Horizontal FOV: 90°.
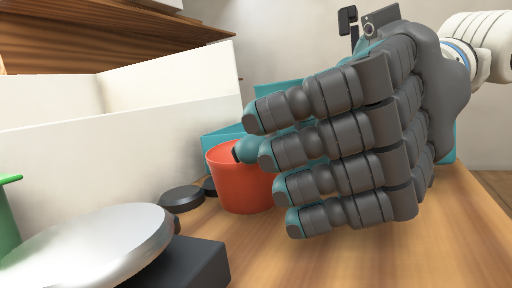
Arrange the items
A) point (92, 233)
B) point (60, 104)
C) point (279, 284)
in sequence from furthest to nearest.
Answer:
point (60, 104) > point (279, 284) > point (92, 233)

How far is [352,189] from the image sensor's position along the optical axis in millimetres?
168

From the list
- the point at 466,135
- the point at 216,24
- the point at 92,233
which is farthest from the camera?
the point at 216,24

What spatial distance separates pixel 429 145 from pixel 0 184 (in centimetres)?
31.2

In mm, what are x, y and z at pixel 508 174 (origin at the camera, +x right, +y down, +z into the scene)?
(1813, 219, 1858)

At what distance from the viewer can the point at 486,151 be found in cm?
194.9

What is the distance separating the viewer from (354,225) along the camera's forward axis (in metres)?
0.178

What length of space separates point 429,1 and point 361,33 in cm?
47.9

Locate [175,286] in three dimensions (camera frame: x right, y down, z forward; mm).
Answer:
(-45, 80, 146)

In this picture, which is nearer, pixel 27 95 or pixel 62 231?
pixel 62 231

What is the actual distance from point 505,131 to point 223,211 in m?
2.428

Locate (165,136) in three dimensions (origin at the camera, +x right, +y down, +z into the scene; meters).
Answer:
(-0.129, -0.011, 0.368)

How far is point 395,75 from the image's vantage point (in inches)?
6.05

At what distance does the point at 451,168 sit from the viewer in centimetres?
32.9

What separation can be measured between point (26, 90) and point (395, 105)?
0.758 m

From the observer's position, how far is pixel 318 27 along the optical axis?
222.8cm

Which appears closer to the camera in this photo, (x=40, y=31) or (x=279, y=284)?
(x=279, y=284)

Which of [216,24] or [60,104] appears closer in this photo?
[60,104]

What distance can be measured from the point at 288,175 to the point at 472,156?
2.449 m

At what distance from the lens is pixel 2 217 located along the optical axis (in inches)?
7.18

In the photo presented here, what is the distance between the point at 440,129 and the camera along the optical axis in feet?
0.664

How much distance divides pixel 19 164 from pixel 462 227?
0.373m

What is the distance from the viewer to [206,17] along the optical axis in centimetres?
265.2
